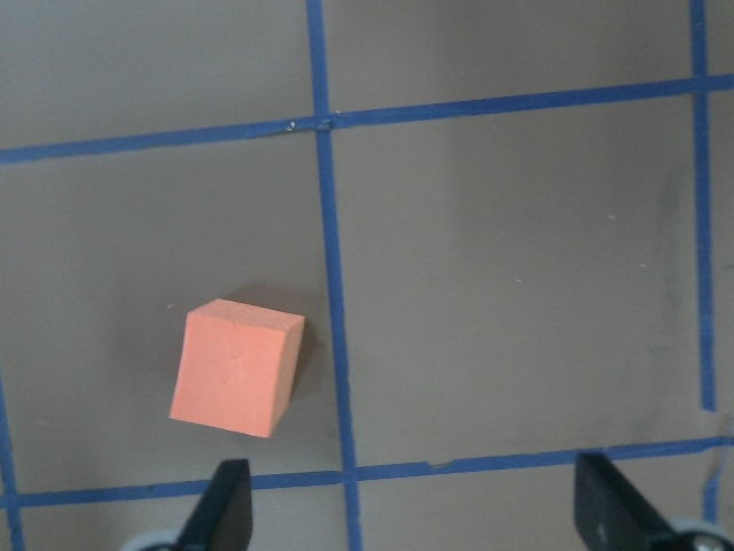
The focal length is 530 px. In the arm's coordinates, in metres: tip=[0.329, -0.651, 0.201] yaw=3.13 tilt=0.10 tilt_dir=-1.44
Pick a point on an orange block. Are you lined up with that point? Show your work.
Orange block: pixel (241, 347)
Going straight down, the gripper lands at: (394, 361)
Error right in the picture ≈ -0.087 m
Error up in the picture ≈ 0.019 m
Picture right, in the arm's axes = (cos(yaw), sin(yaw)) = (cos(3.13), sin(3.13)) = (-1.000, 0.012)
Picture up, in the arm's axes = (-sin(yaw), cos(yaw)) = (-0.012, -1.000)
Move = error right × picture right + error up × picture up = -0.087 × (-1.000, 0.012) + 0.019 × (-0.012, -1.000) = (0.087, -0.020) m
Goal = tip + move = (0.329, -0.651) + (0.087, -0.020) = (0.416, -0.671) m
Distance to move = √(0.087² + (-0.020)²) = 0.089 m
Lined up (within 0.02 m)? 0.089 ≥ 0.02, so no
